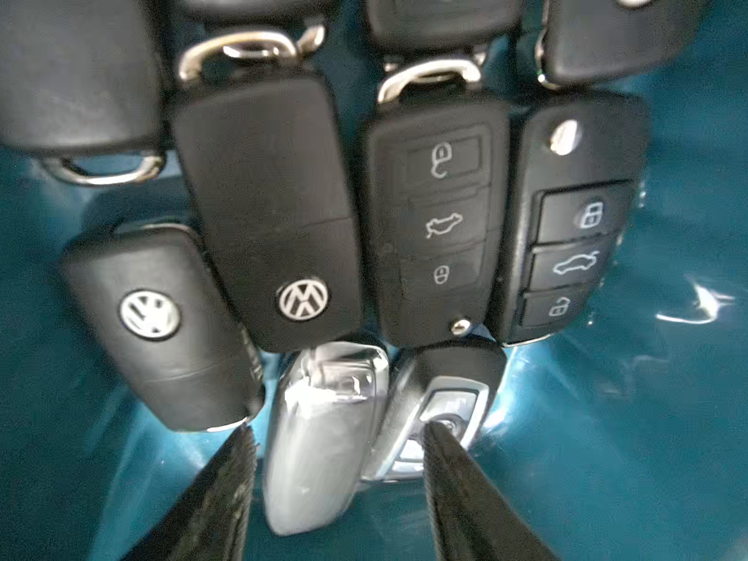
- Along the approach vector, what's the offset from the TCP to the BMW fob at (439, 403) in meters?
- 0.007 m more.
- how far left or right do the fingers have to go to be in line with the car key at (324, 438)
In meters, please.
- From here, 0.004 m left.
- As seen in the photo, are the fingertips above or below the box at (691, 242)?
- In the photo, the fingertips are below the box at (691, 242).
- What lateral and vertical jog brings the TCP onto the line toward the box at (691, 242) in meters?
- Translate 0.081 m right and 0.061 m up.
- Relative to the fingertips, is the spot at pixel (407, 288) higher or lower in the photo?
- The spot at pixel (407, 288) is higher in the photo.
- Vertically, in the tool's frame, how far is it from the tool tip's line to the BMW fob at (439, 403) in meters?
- 0.009 m up relative to the gripper axis.
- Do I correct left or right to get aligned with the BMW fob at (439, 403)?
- Hmm, right.
